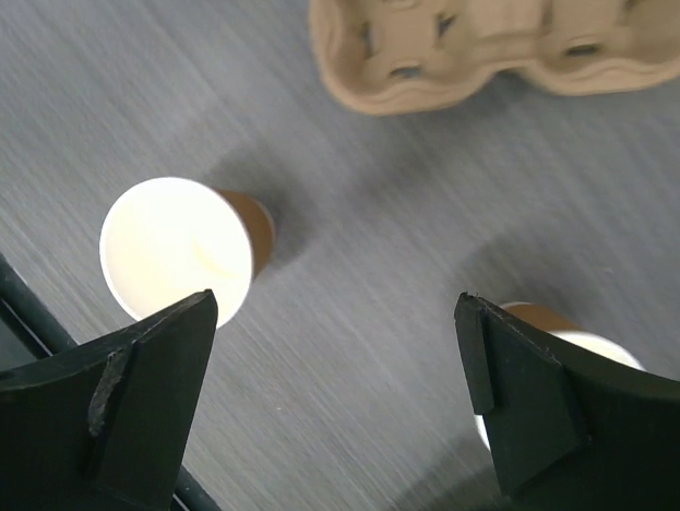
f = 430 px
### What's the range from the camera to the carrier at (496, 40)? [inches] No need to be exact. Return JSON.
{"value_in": 9}

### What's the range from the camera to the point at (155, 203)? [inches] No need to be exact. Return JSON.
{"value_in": 9}

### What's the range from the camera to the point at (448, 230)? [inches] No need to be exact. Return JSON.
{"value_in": 12}

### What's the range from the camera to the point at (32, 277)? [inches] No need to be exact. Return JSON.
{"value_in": 14}

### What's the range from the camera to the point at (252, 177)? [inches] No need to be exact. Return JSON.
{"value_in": 12}

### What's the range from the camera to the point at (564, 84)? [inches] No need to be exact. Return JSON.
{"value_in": 9}

